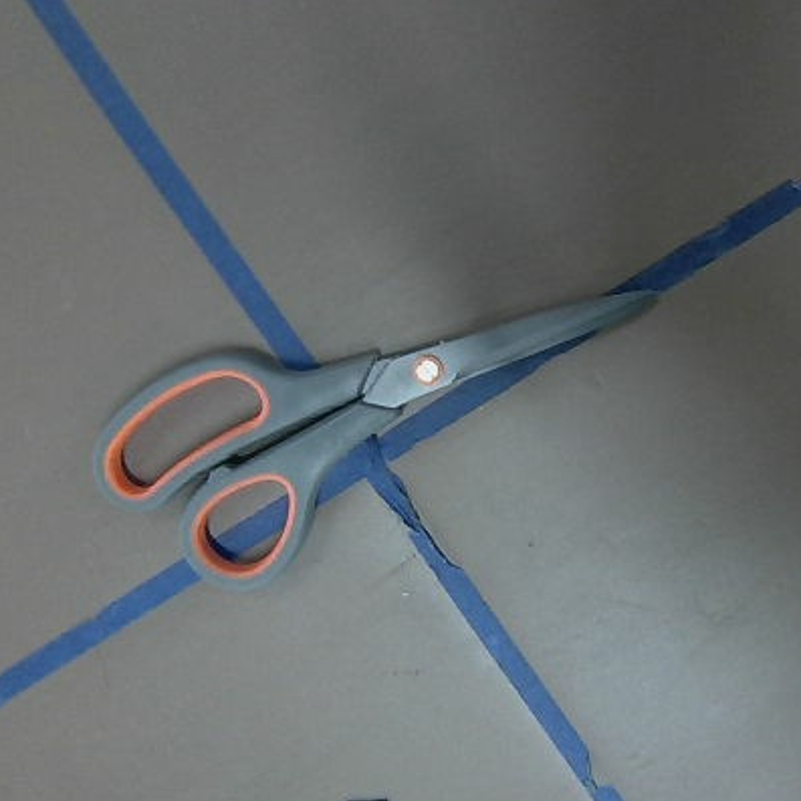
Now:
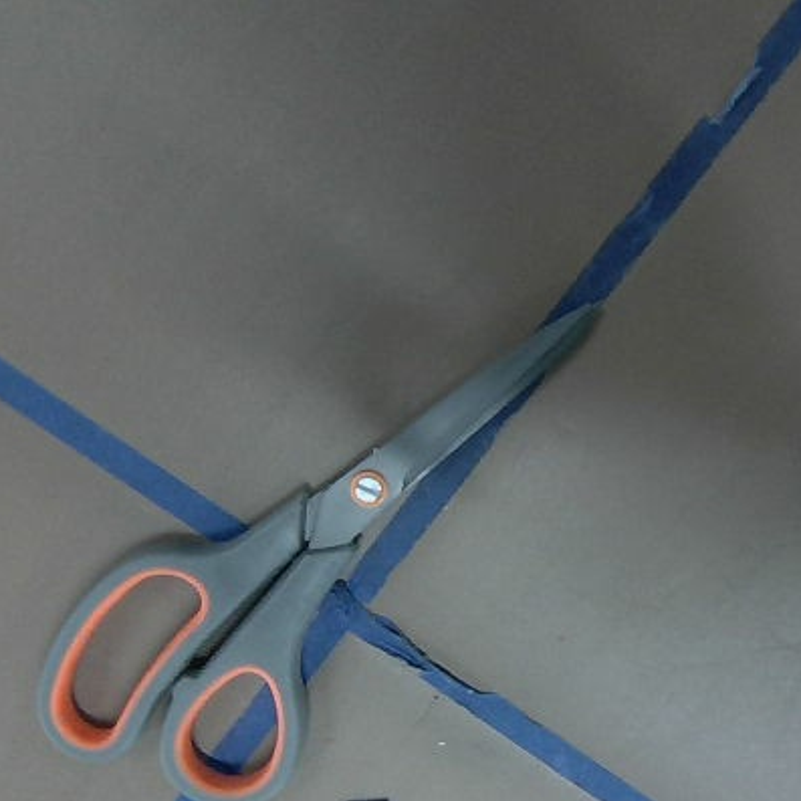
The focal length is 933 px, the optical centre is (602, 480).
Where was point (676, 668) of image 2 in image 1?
[612, 600]
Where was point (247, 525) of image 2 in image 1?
[319, 364]
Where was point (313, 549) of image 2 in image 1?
[366, 402]
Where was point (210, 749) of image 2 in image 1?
[217, 533]
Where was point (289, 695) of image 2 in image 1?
[302, 511]
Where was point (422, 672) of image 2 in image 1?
[411, 532]
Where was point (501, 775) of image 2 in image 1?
[443, 636]
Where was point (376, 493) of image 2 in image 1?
[432, 376]
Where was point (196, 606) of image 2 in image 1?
[255, 413]
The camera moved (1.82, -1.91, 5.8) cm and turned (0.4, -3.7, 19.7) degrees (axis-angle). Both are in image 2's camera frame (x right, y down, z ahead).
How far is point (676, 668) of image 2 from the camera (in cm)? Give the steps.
Same point in image 1: (612, 600)
Lens distortion: small
With the camera's turn undone = (612, 600) rotated by (-0.4, 3.7, -19.7) degrees = (712, 586)
Parallax in y = 586 - 668 = -82 px
Pixels from centre = 586 - 480 = 106 px
Depth = (focal length * move down - pixels from centre * move ahead) / parallax = (933 * (-1.91) - 106 * 5.8) / (-82) = (-1782.03 - 614.8) / (-82) = -2396.83 / (-82) = 29.2 cm
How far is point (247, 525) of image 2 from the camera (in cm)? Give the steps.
Same point in image 1: (319, 364)
Lens distortion: small
With the camera's turn undone = (319, 364) rotated by (-0.4, 3.7, -19.7) degrees = (362, 463)
Parallax in x = 362 - 247 = 115 px
Pixels from centre = 362 - 602 = -240 px
Depth = (focal length * move right - pixels from centre * move ahead) / parallax = (933 * 1.82 - (-240) * 5.8) / 115 = (1698.06 - (-1392)) / 115 = 3090.06 / 115 = 26.9 cm
